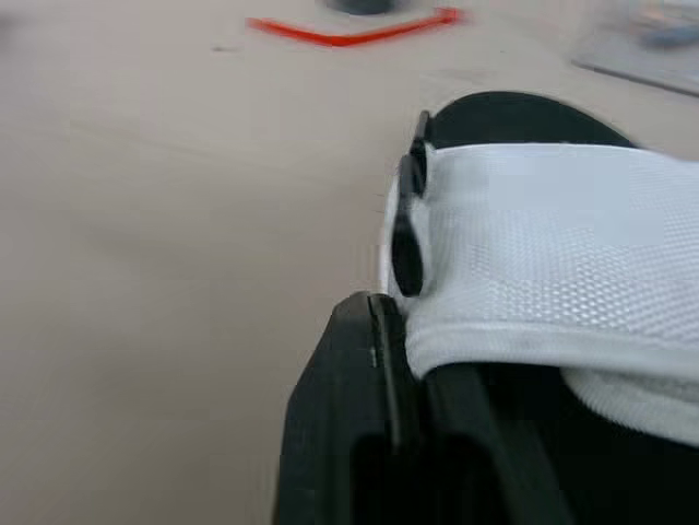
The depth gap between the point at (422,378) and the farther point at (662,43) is 209 millimeters.
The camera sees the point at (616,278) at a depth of 70 millimeters.
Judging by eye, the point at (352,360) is 61 millimeters from the camera.
